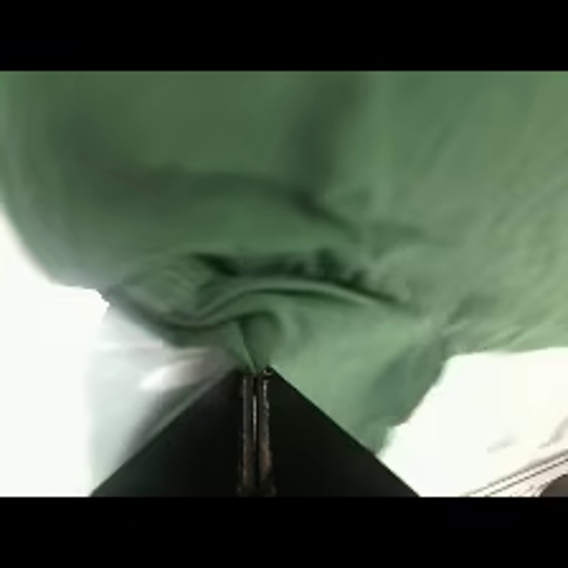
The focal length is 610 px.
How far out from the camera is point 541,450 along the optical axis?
1.925ft

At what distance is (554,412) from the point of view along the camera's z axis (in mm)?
538

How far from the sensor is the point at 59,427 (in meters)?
0.206

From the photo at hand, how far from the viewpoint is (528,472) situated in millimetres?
605

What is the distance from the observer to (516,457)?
551 millimetres

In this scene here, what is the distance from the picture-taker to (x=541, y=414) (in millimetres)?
520

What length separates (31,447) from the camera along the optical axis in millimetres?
204

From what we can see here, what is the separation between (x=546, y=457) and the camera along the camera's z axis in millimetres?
614

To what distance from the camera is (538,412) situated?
511mm
